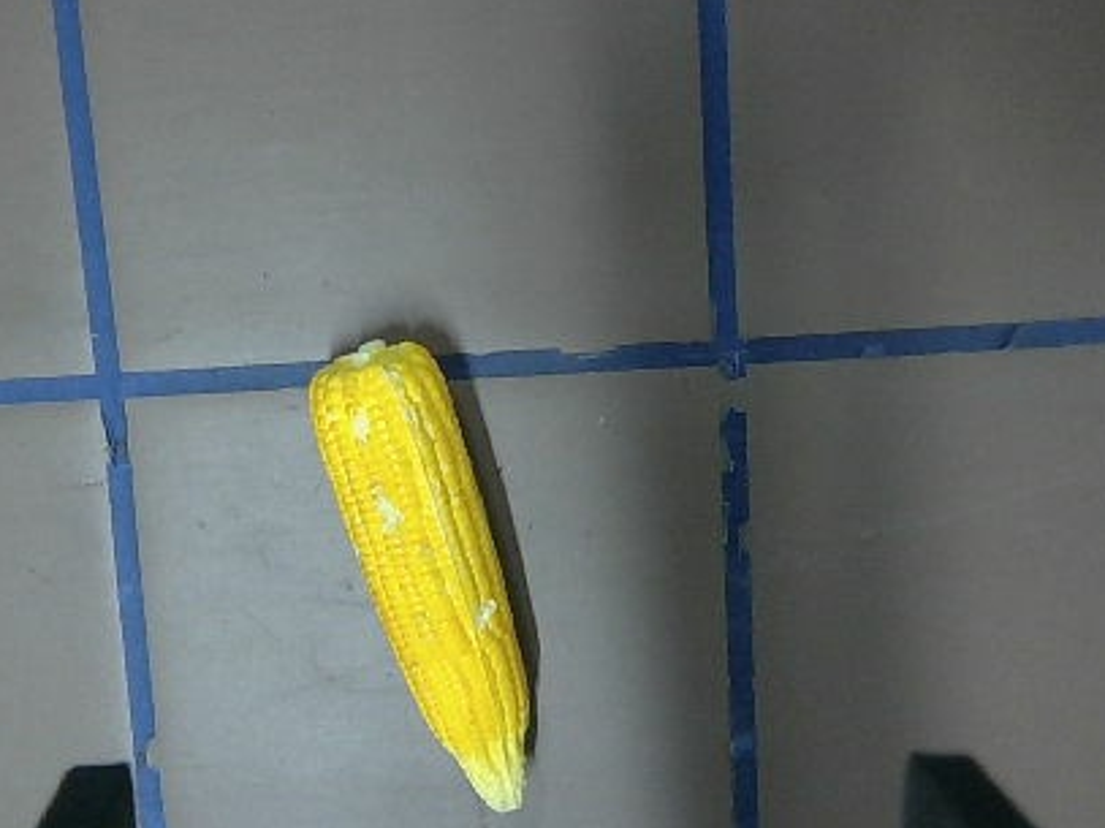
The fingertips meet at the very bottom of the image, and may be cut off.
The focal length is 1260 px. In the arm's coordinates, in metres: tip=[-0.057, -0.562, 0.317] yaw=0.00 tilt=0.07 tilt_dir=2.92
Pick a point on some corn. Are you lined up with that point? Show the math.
Corn: pixel (427, 566)
Spot straight below the gripper: (509, 408)
Gap right in the image ≈ -0.030 m
Gap up in the image ≈ -0.049 m
Image right, in the arm's axes = (cos(yaw), sin(yaw)) = (cos(0.00), sin(0.00)) = (1.000, 0.000)
Image up, in the arm's axes = (-sin(yaw), cos(yaw)) = (0.000, 1.000)
Move = gap right × image right + gap up × image up = -0.030 × (1.000, 0.000) + (-0.049) × (0.000, 1.000) = (-0.030, -0.049) m
Goal = tip + move = (-0.057, -0.562) + (-0.030, -0.049) = (-0.087, -0.611) m
Distance to move = √((-0.030)² + (-0.049)²) = 0.057 m
Lined up (within 0.02 m)? 0.057 ≥ 0.02, so no
